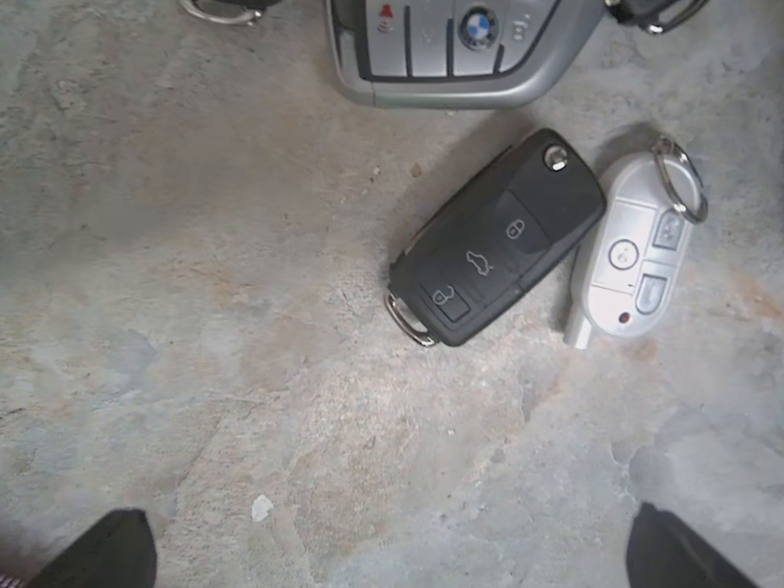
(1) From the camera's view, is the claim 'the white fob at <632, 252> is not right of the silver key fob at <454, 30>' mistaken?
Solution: yes
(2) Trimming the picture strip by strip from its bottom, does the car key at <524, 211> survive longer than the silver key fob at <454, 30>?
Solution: no
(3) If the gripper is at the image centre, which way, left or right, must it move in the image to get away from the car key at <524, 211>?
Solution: left
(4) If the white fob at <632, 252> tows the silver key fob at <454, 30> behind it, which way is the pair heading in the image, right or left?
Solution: right
